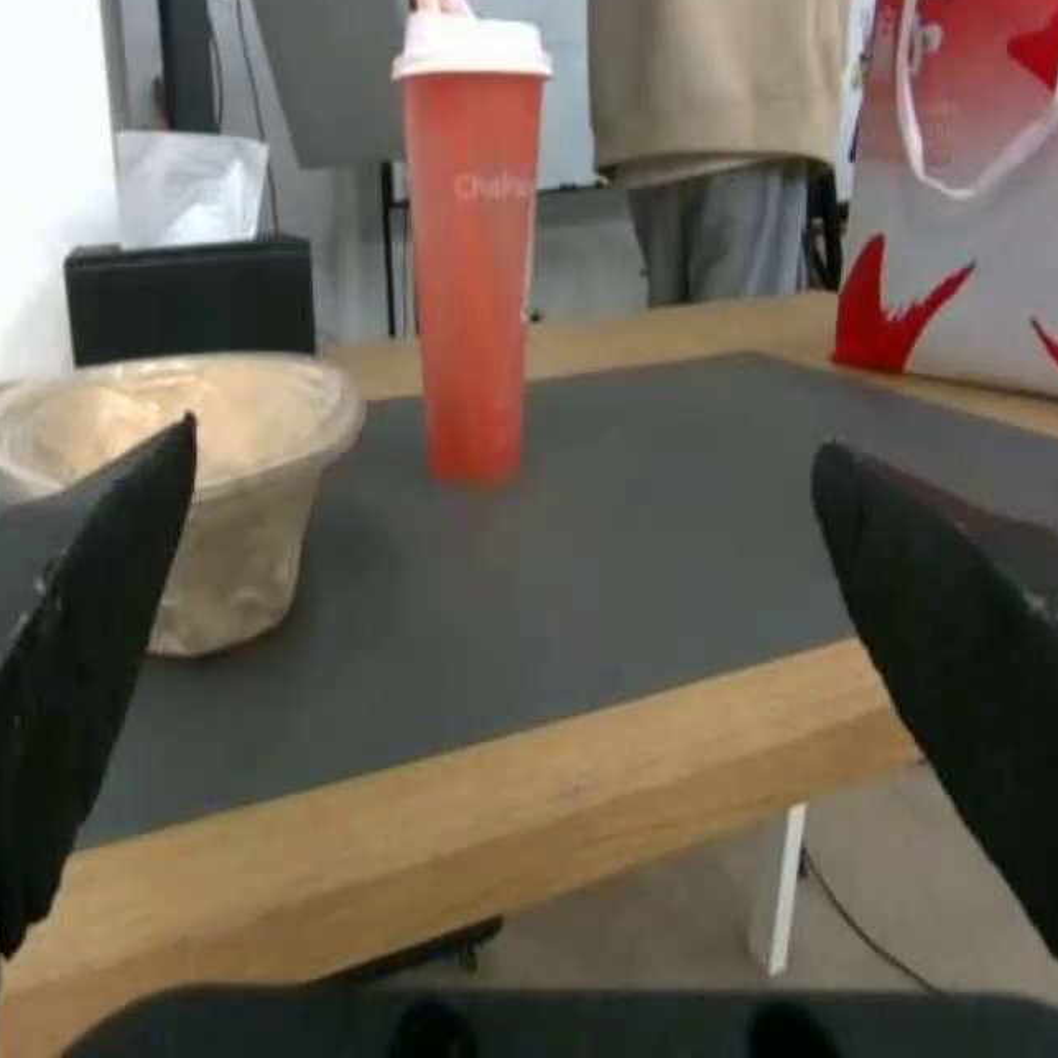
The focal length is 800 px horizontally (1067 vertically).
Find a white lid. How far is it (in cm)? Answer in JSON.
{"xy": [450, 43], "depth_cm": 40.4}
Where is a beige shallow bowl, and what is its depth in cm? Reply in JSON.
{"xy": [278, 413], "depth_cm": 39.1}
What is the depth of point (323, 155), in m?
1.991
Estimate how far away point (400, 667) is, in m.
0.308
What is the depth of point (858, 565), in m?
0.111
